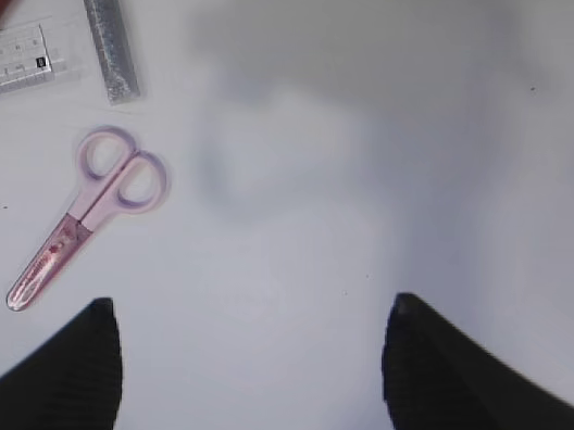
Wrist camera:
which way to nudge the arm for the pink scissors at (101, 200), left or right left
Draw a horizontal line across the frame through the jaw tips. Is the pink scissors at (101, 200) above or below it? above
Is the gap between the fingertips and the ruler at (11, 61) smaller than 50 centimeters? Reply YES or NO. YES
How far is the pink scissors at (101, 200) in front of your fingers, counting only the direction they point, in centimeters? 17.5
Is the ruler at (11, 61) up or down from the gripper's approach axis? up
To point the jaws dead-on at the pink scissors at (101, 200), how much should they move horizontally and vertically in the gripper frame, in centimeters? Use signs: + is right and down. -8.0, 5.1
